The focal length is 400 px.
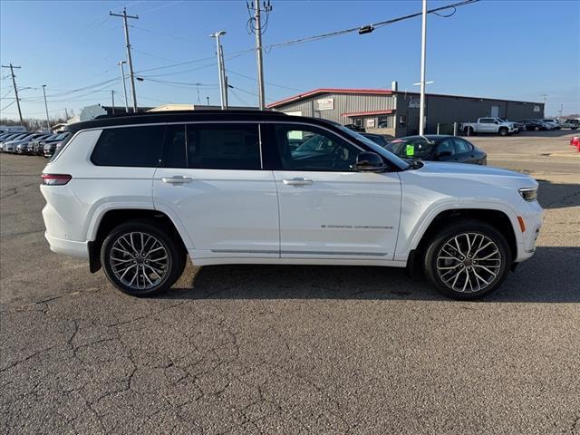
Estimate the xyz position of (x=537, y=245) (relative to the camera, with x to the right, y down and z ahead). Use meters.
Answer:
(3.66, 0.41, 5.94)

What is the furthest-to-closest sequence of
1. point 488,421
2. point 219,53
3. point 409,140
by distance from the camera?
point 219,53, point 409,140, point 488,421

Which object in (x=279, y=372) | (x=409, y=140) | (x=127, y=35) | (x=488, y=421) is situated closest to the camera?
(x=488, y=421)

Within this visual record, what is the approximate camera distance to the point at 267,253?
4.22 meters

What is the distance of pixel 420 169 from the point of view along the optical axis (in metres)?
4.15

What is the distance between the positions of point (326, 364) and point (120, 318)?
2.12 metres

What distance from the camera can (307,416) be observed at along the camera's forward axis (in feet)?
8.33

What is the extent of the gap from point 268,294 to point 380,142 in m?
11.2

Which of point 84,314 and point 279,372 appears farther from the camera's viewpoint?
point 84,314

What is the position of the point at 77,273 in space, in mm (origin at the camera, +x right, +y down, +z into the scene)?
(-2781, 729, 5258)

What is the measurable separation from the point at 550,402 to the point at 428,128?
49.8 meters

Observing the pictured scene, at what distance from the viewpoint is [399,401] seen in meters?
2.66

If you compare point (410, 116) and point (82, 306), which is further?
point (410, 116)

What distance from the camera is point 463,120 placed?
54531mm

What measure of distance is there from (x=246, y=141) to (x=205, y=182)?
60cm

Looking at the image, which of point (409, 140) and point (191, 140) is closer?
point (191, 140)

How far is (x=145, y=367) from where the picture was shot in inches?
122

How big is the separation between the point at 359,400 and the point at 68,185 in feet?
11.5

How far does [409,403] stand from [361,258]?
1714 mm

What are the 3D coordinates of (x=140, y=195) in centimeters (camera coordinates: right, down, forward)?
(-153, -23, 412)

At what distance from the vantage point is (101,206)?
13.6 feet

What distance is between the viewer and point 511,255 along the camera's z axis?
4.11m

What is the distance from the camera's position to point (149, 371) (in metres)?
3.05
